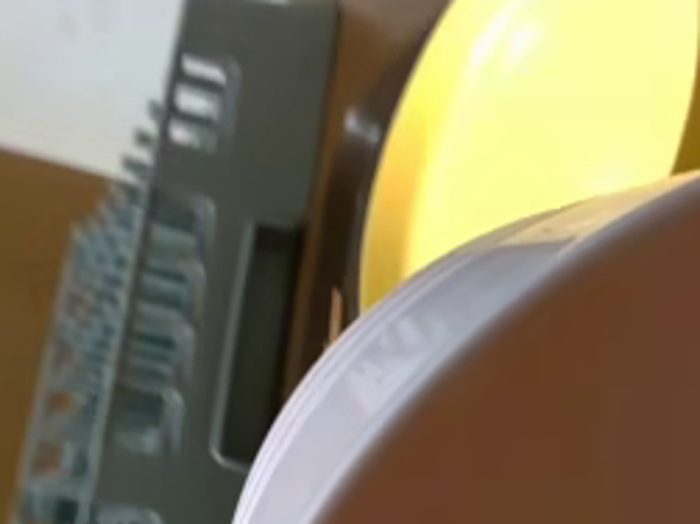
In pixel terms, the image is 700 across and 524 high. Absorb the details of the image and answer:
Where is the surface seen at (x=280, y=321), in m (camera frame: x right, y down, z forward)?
(-0.043, 0.036, 0.544)

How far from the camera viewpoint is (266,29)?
59.2cm

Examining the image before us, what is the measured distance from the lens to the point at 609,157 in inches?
11.39

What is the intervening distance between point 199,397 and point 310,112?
0.196m

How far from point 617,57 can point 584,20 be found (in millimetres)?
29

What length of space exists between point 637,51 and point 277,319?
0.978 feet

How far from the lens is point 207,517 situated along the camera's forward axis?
0.484m

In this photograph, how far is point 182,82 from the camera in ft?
1.843

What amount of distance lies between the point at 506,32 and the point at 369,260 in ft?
0.338

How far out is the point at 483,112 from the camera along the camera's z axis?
370 millimetres

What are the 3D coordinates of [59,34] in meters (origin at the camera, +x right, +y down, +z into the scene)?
(-0.283, -0.221, 0.870)

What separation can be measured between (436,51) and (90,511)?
28.8cm

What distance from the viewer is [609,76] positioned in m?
0.301

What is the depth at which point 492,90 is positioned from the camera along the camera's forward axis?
0.370 meters

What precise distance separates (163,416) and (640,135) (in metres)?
0.310

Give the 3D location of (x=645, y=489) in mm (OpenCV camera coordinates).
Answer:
(36, 28, 117)

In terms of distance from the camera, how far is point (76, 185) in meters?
1.155

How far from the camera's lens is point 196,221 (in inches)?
21.17
